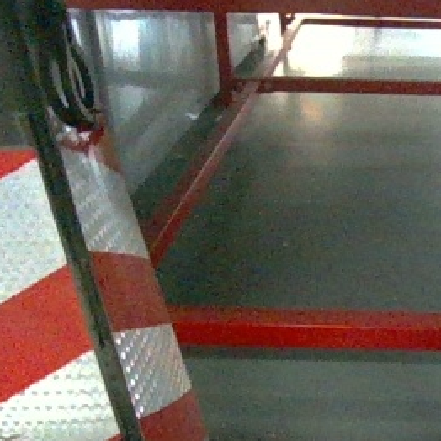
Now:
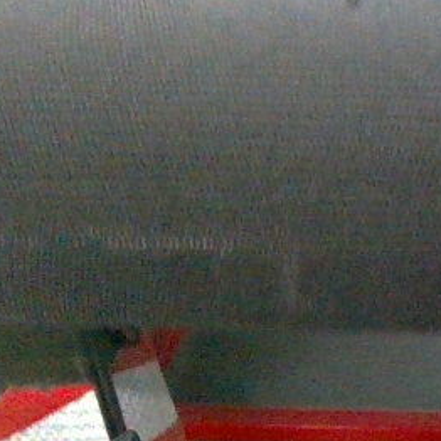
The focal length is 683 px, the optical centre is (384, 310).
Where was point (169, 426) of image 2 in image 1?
[134, 256]
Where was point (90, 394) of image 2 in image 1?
[32, 165]
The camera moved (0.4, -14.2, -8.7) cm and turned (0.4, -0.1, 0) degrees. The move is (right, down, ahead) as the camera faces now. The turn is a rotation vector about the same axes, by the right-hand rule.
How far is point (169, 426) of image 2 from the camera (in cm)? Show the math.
Same point in image 1: (134, 256)
Lens distortion: small
Corrected for the turn = (134, 256) rotated by (-0.4, 0.1, 0) degrees = (135, 261)
Parallax in y = 261 − 426 = -165 px
Pixels from centre = 261 − 310 = -49 px
Depth = (focal length × move down − pixels from centre × move ahead) ÷ parallax = (683 × (-14.2) − (-49) × (-8.7)) ÷ (-165) = (-9698.6 − 426.3) ÷ (-165) = -10124.9 ÷ (-165) = 61.4 cm
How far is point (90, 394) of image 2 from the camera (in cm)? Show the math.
Same point in image 1: (32, 165)
Lens distortion: small
Corrected for the turn = (32, 165) rotated by (-0.4, 0.1, 0) degrees = (34, 170)
Parallax in y = 170 − 394 = -224 px
Pixels from centre = 170 − 310 = -140 px
Depth = (focal length × move down − pixels from centre × move ahead) ÷ parallax = (683 × (-14.2) − (-140) × (-8.7)) ÷ (-224) = (-9698.6 − 1218) ÷ (-224) = -10916.6 ÷ (-224) = 48.7 cm
